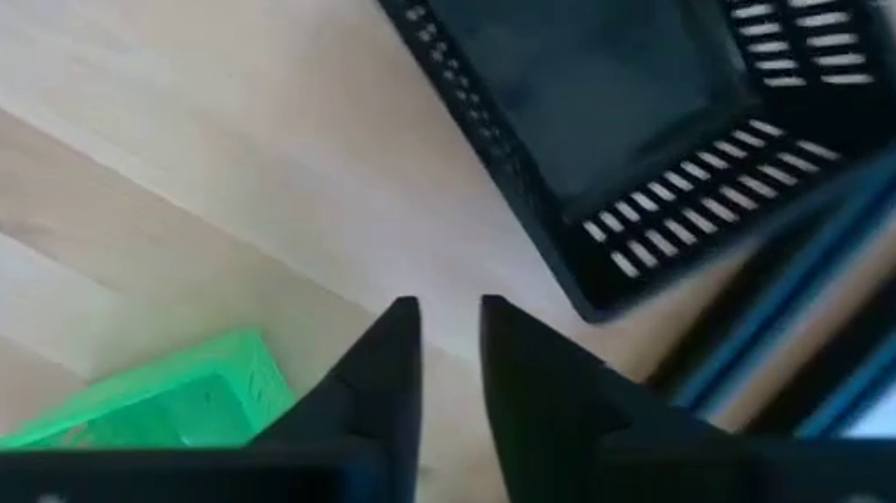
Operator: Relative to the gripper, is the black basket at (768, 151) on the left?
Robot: no
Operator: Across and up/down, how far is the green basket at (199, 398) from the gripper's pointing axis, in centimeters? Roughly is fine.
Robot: left: 10 cm; down: 9 cm
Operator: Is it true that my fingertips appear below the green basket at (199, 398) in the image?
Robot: no
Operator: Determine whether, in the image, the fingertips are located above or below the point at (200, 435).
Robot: above
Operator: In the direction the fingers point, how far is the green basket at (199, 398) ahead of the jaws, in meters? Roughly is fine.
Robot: approx. 0.10 m
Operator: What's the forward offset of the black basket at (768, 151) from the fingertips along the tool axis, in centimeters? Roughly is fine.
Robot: approx. 8 cm
